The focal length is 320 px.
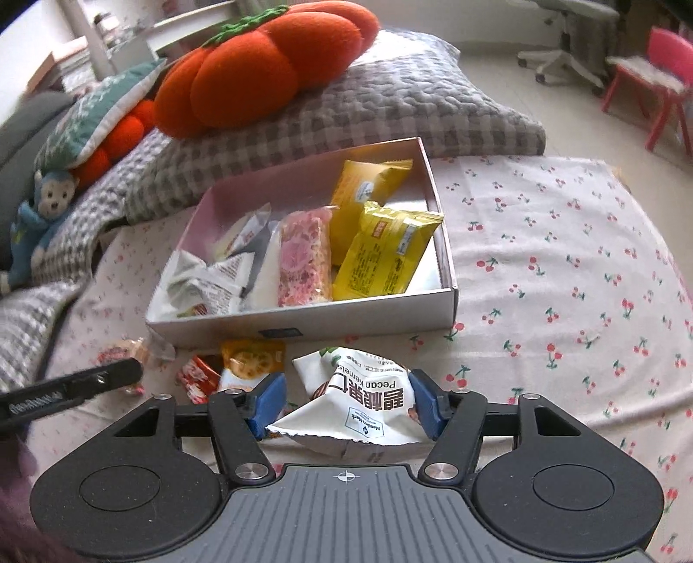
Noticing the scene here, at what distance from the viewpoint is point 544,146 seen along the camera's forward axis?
309 mm

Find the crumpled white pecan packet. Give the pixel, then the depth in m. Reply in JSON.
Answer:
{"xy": [360, 399], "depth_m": 0.113}

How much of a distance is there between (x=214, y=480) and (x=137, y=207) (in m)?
0.527

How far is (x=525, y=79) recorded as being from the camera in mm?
1160

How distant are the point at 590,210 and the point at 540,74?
4.876ft

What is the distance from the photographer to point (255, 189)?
0.353 metres

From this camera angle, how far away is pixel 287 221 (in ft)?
0.833

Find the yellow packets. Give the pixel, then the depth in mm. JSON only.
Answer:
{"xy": [386, 256], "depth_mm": 222}

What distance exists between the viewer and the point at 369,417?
110 mm

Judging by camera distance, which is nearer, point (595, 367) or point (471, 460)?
point (471, 460)

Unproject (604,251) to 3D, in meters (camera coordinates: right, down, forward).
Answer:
(0.228, -0.042, 0.218)

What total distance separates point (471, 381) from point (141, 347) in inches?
12.33

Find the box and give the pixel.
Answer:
[446,277]

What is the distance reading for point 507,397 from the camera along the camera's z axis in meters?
0.182

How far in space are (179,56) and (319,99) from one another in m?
1.595

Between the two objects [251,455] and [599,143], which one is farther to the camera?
[599,143]

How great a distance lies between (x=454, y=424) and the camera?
0.074 metres

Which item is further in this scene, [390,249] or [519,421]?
[390,249]

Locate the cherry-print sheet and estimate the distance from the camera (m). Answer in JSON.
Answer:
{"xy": [563, 269], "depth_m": 0.221}

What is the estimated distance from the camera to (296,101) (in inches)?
14.72

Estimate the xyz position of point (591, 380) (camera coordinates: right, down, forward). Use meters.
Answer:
(0.166, 0.055, 0.168)
